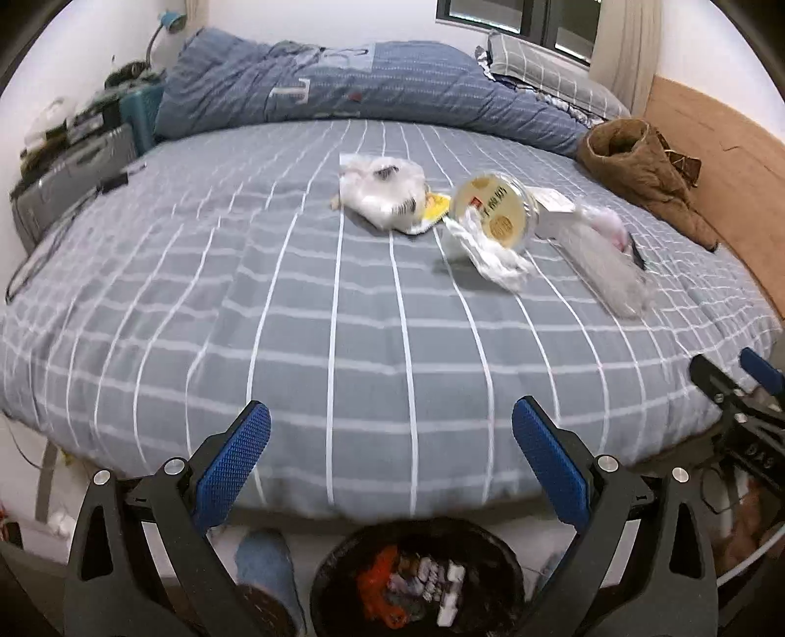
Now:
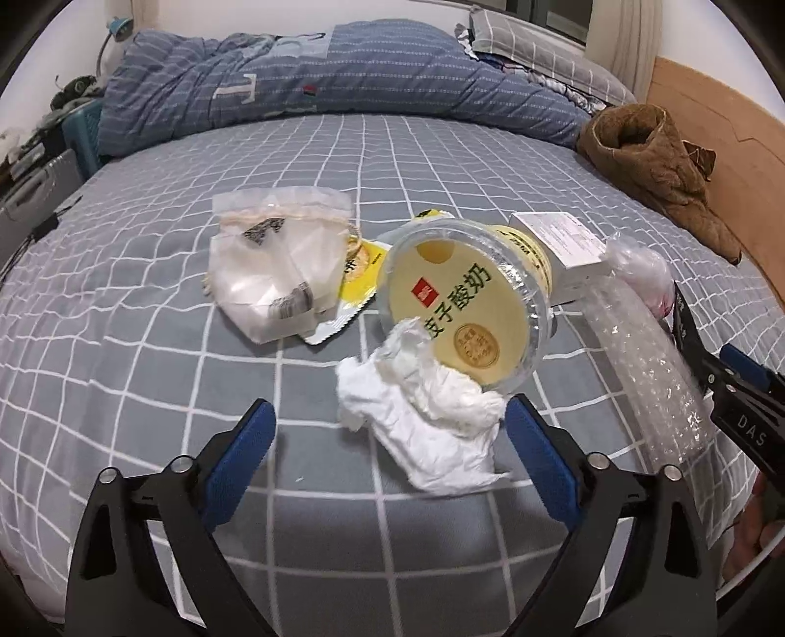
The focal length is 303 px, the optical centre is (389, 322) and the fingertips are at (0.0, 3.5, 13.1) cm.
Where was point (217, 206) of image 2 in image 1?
[342, 160]
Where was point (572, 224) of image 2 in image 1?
[555, 194]
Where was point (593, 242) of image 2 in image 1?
[568, 203]
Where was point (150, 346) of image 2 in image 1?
[298, 231]
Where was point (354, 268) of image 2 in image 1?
[428, 205]
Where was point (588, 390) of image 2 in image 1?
[567, 274]
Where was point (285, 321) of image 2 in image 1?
[400, 217]
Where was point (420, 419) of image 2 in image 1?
[479, 249]
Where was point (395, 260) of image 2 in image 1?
[460, 189]
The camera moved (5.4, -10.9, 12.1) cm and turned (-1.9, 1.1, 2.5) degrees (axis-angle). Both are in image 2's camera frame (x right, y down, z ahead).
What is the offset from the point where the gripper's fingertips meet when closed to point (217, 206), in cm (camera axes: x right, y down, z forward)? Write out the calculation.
Match in image 1: (342, 160)
Lens distortion: too large to triangulate
Depth ≈ 17.6 cm
Right of the camera ≈ -12.1 cm
Down from the camera ≈ -8.1 cm
From the fingertips = (right, down, depth) − fingertips = (-12.1, -8.1, 17.6) − (0.0, 3.5, 13.1) = (-12.1, -11.6, 4.5) cm
Between the fingers? no
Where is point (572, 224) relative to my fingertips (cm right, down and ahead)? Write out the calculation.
Match in image 1: (555, 194)
Lens distortion: too large to triangulate
Depth ≈ 21.2 cm
Right of the camera ≈ 15.5 cm
Down from the camera ≈ -8.2 cm
From the fingertips = (right, down, depth) − fingertips = (15.5, -8.2, 21.2) − (0.0, 3.5, 13.1) = (15.5, -11.7, 8.1) cm
Between the fingers? no
